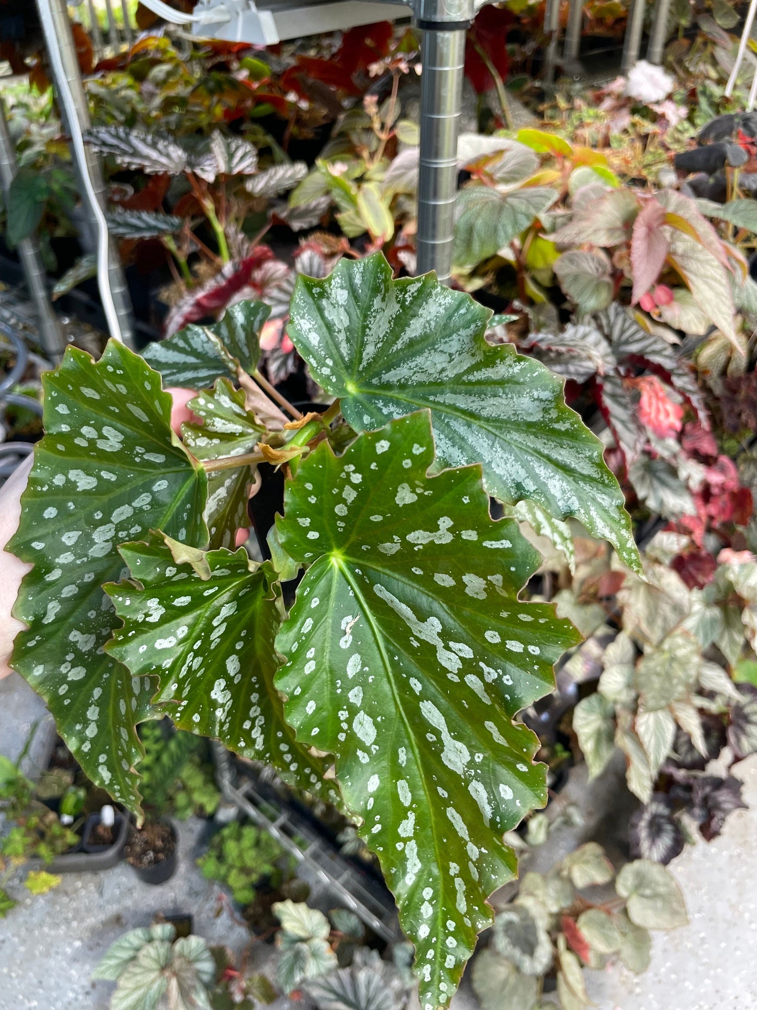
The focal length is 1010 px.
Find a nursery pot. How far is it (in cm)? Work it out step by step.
Pixel: (153, 851)
Opposite edges: (151, 883), (154, 821)
Size in pixels = √((154 - 151)² + (883 - 821)²) = 62 px
Actual size ≈ 5.9 cm
Distance from the camera = focal length × actual size / size in pixels = 1010 × 5.9 / 62 = 96.1 cm
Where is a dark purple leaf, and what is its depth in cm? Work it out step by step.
Pixel: (655, 831)
Opposite edges: (655, 861), (656, 793)
Size in pixels = √((656 - 655)² + (861 - 793)²) = 68 px
Actual size ≈ 6.3 cm
Distance from the camera = focal length × actual size / size in pixels = 1010 × 6.3 / 68 = 93.6 cm
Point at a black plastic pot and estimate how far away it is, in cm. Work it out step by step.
Pixel: (94, 849)
Opposite edges: (52, 872), (128, 825)
Size in pixels = √((128 - 52)² + (872 - 825)²) = 89 px
Actual size ≈ 8.6 cm
Distance from the camera = focal length × actual size / size in pixels = 1010 × 8.6 / 89 = 97.6 cm
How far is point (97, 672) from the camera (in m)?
0.57
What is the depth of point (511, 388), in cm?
55.8
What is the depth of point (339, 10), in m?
0.66
